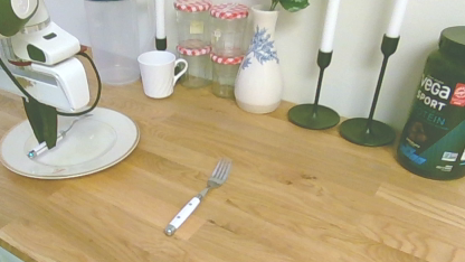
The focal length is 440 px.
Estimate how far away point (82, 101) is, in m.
0.67
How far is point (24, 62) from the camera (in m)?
0.65
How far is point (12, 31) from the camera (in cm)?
54.5
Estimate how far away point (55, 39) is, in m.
0.63
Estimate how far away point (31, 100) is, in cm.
71.9
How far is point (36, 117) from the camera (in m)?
0.74
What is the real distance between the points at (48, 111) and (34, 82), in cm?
5.8
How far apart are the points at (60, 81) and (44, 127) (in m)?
0.13
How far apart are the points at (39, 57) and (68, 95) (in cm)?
6.5
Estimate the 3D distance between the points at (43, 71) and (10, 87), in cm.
10.7
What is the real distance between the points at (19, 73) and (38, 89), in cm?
4.3
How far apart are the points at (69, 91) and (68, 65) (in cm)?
3.7
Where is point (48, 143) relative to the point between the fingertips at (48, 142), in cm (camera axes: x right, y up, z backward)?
0.6, -0.4, 1.8
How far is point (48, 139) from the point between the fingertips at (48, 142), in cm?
2.5
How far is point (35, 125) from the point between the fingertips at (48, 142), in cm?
4.0
